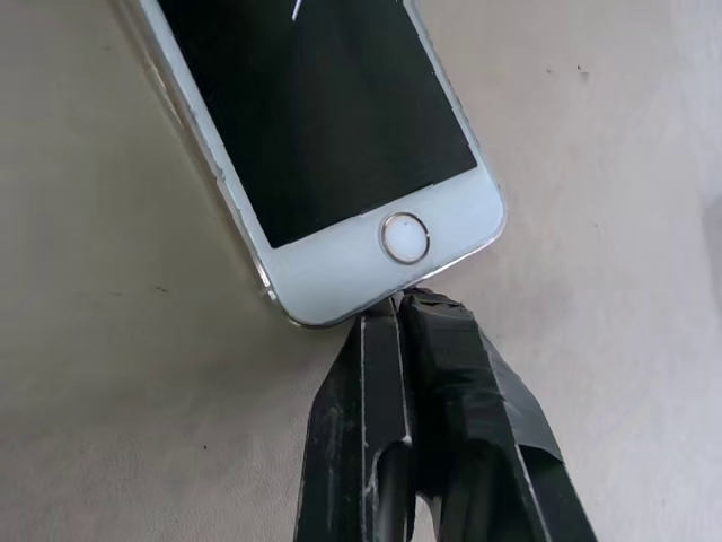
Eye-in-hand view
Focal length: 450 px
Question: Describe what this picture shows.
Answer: A white smartphone with a dark screen and a round home button lies on a pale beige-grey surface, with the tips of a black gripper at its bottom edge.

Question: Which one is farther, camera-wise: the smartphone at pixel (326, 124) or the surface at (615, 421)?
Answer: The surface at (615, 421)

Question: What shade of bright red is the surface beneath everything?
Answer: It isn't red; it's pale beige-grey.

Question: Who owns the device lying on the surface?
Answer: The photo doesn't show who owns it, so I can't tell.

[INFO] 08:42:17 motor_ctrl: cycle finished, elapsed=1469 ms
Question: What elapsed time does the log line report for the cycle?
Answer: The log line reports an elapsed time of 1469 ms.

